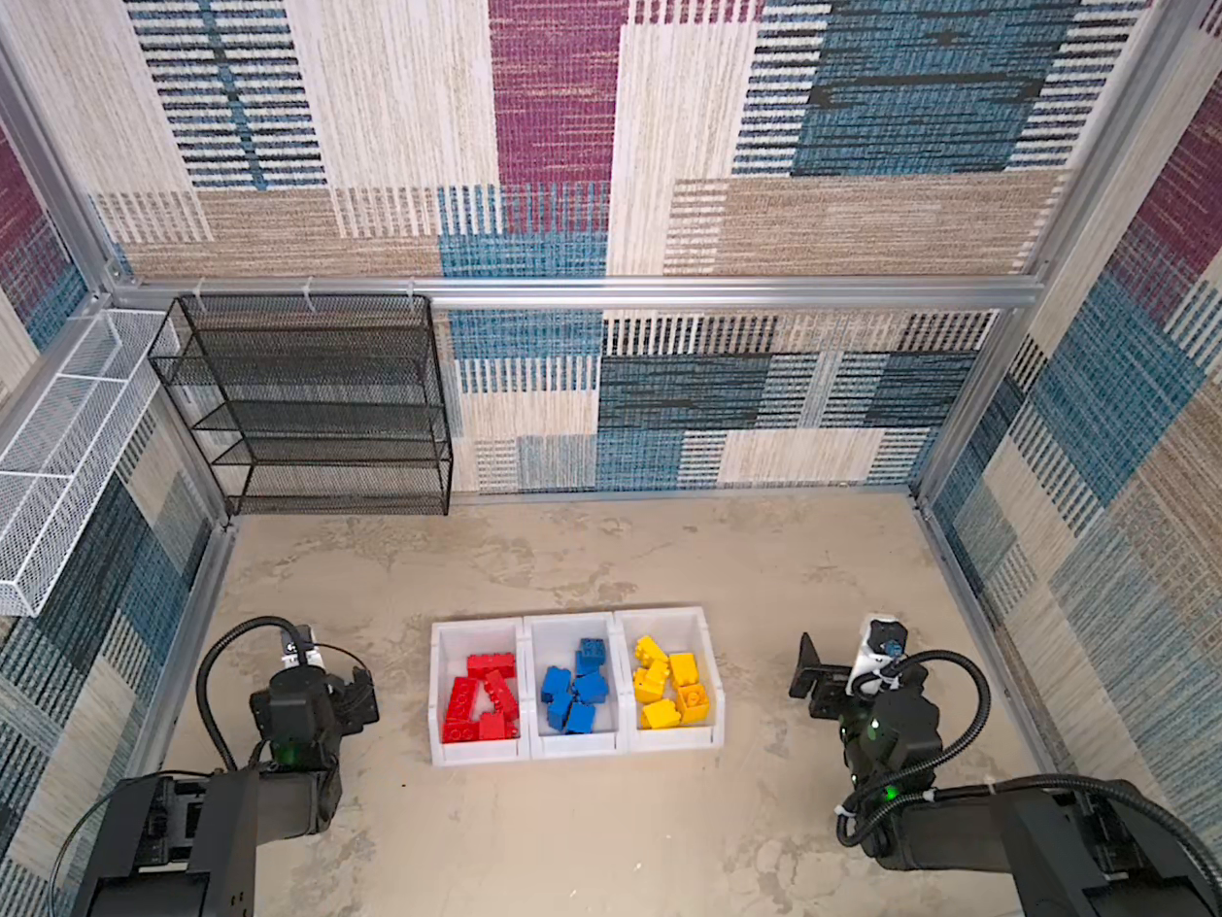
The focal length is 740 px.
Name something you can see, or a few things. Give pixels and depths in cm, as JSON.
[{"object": "red long brick tall", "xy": [459, 726], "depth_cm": 94.2}, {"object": "red wide brick", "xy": [480, 665], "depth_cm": 99.5}, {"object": "white wire mesh basket", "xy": [7, 554], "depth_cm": 71.3}, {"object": "black wire shelf rack", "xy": [299, 404], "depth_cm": 111.8}]
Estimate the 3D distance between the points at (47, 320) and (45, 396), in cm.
12.6
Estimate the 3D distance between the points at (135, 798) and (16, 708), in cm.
41.4
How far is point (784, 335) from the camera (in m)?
1.047
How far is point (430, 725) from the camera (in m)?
0.894
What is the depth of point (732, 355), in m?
1.076
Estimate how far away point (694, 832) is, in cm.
87.7
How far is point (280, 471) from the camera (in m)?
1.206
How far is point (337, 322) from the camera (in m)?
1.008
